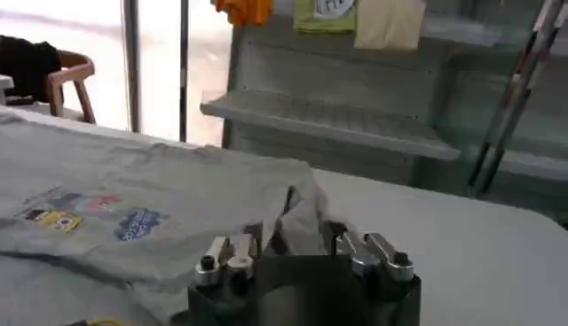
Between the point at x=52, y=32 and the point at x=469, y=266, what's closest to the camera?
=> the point at x=469, y=266
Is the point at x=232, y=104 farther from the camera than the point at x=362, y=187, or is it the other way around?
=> the point at x=232, y=104
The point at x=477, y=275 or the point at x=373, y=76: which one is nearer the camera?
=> the point at x=477, y=275
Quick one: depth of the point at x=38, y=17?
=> 1.714 metres
